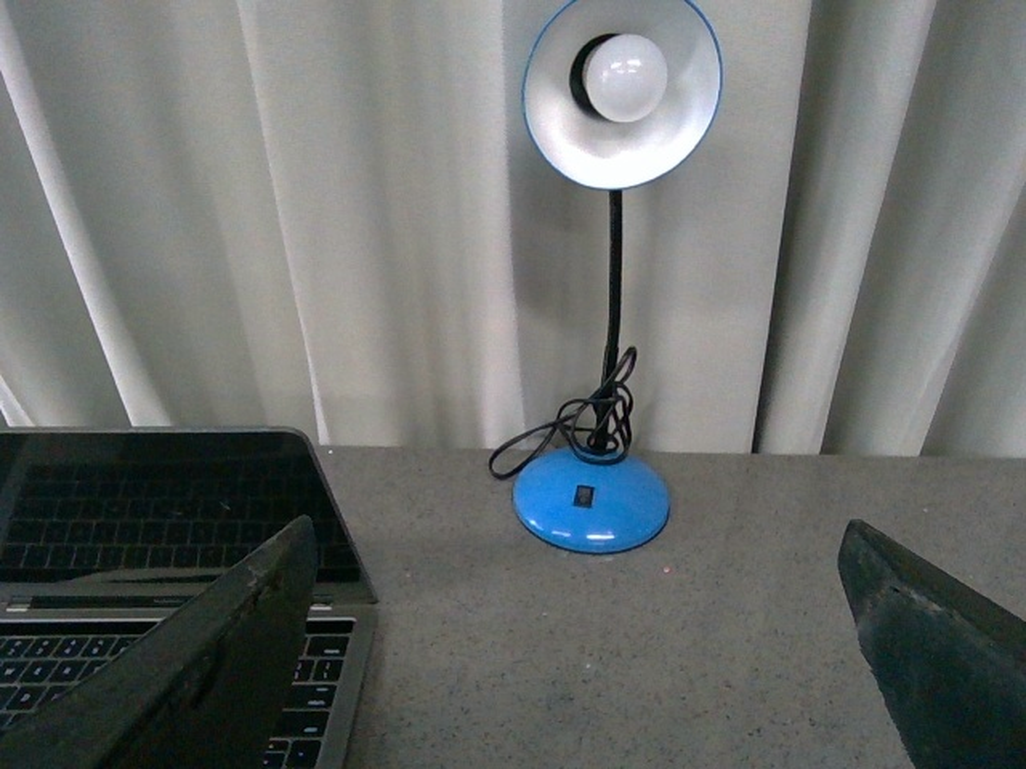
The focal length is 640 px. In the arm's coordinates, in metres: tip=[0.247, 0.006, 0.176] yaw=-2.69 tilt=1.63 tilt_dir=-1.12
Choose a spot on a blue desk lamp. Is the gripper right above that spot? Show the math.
Blue desk lamp: at (593, 499)
Spot straight below the gripper: below the picture
Error right in the picture ~ 0.051 m
Error up in the picture ~ 0.355 m
Picture right, in the arm's axes = (cos(yaw), sin(yaw)) = (cos(-2.69), sin(-2.69)) = (-0.900, -0.436)
Picture up, in the arm's axes = (-sin(yaw), cos(yaw)) = (0.436, -0.900)
Move = error right * picture right + error up * picture up = 0.051 * (-0.900, -0.436) + 0.355 * (0.436, -0.900) = (0.109, -0.342) m
Goal = tip + move = (0.247, 0.006) + (0.109, -0.342) = (0.356, -0.336) m
Distance to move = sqrt(0.109**2 + (-0.342)**2) = 0.359 m
Lined up (within 0.02 m)? 0.359 >= 0.02, so no
